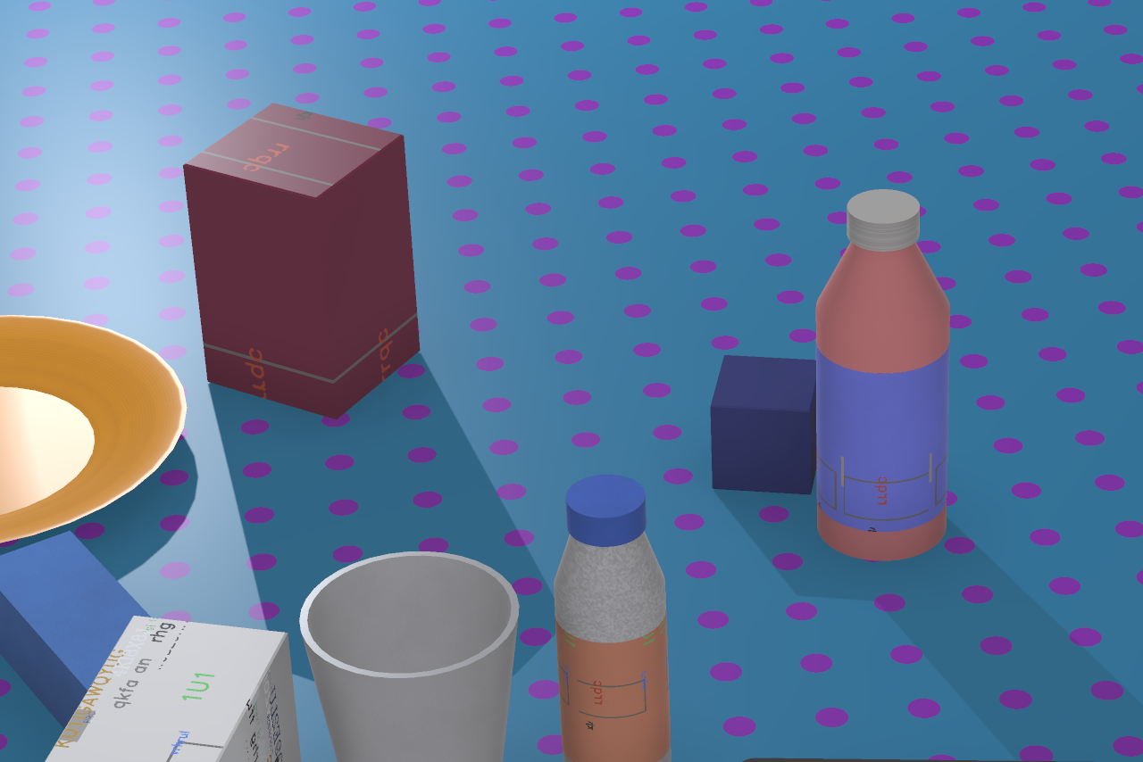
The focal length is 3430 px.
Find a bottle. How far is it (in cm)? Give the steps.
Pixel: (611, 628)
Edge pixels: (556, 621), (666, 616)
Apparent size = √((666 - 556)² + (621 - 616)²) = 110 px
Actual size ≈ 4.2 cm
Depth = focal length × actual size / apparent size = 3430 × 4.2 / 110 = 131.0 cm
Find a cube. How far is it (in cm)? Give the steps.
Pixel: (764, 425)
Edge pixels: (763, 357), (763, 491)
Apparent size = 491 - 357 = 134 px
Actual size ≈ 6.1 cm
Depth = focal length × actual size / apparent size = 3430 × 6.1 / 134 = 156.1 cm
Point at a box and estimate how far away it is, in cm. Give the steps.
Pixel: (303, 259)
Edge pixels: (290, 107), (313, 412)
Apparent size = √((313 - 290)² + (412 - 107)²) = 306 px
Actual size ≈ 14.3 cm
Depth = focal length × actual size / apparent size = 3430 × 14.3 / 306 = 160.3 cm
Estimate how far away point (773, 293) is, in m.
1.68
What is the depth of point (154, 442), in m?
1.55
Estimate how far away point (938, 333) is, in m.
1.43
